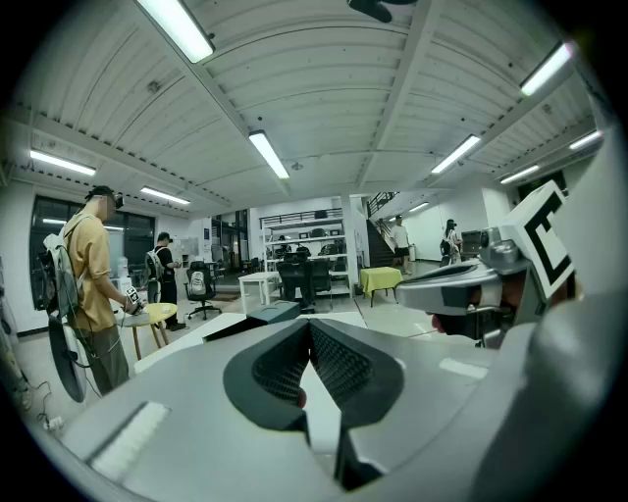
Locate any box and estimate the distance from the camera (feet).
266,317, 2.0 feet

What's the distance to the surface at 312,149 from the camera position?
Around 7.6 feet

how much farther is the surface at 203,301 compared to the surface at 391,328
Around 2.3 feet

